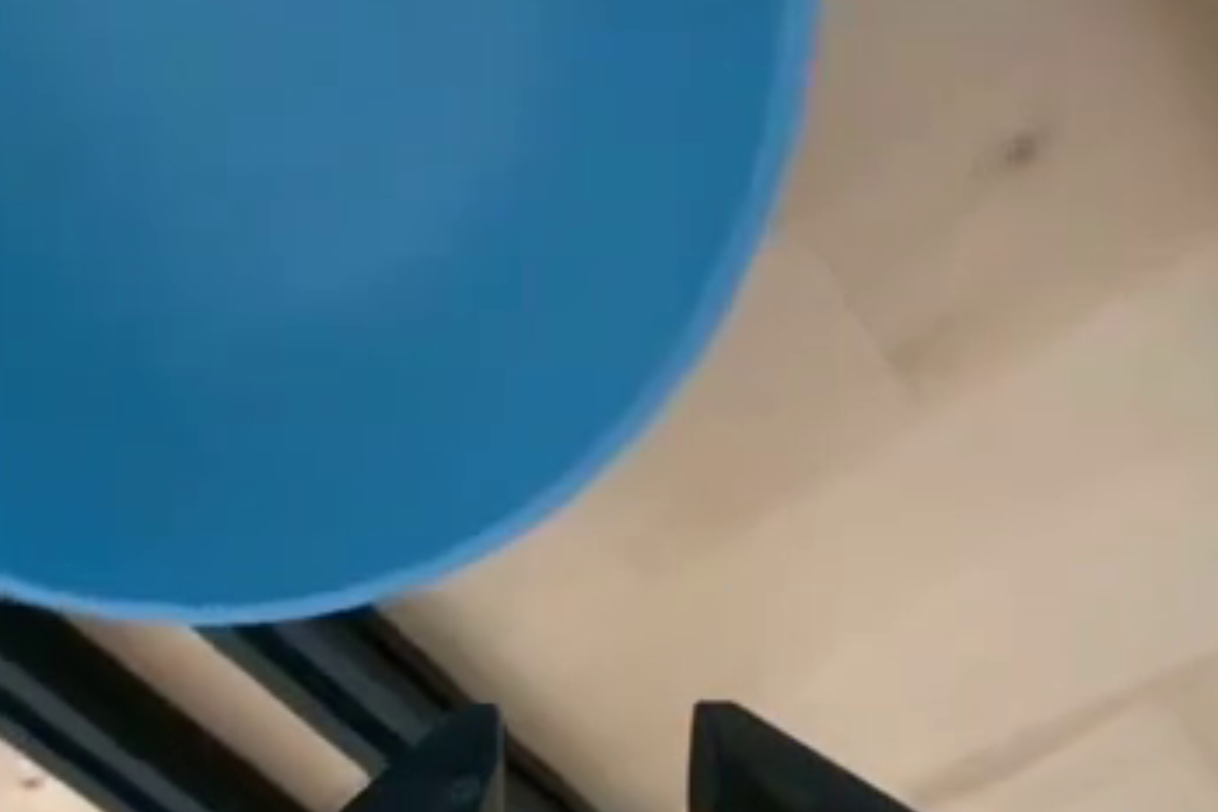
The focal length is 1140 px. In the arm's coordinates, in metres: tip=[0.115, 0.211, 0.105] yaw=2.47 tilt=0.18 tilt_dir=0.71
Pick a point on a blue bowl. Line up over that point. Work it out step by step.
Blue bowl: pixel (162, 250)
Going straight down, the gripper lands at: (595, 359)
Offset right in the picture ≈ -0.066 m
Offset up in the picture ≈ 0.027 m
Picture right, in the arm's axes = (cos(yaw), sin(yaw)) = (cos(2.47), sin(2.47)) = (-0.783, 0.622)
Picture up, in the arm's axes = (-sin(yaw), cos(yaw)) = (-0.622, -0.783)
Move = offset right × picture right + offset up × picture up = -0.066 × (-0.783, 0.622) + 0.027 × (-0.622, -0.783) = (0.035, -0.062) m
Target = tip + move = (0.115, 0.211) + (0.035, -0.062) = (0.150, 0.149) m
Length of the move = √(0.035² + (-0.062)²) = 0.071 m
Lined up before the move (within 0.02 m)? 0.071 ≥ 0.02, so no
